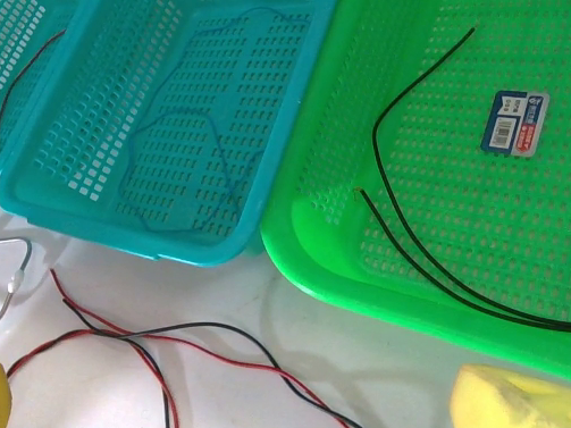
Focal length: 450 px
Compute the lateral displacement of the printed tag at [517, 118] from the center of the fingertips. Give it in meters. right 0.22
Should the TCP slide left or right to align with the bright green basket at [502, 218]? right
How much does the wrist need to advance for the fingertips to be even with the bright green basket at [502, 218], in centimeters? 21
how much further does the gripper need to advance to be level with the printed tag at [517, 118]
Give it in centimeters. 26
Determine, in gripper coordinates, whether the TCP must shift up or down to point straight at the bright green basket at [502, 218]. down
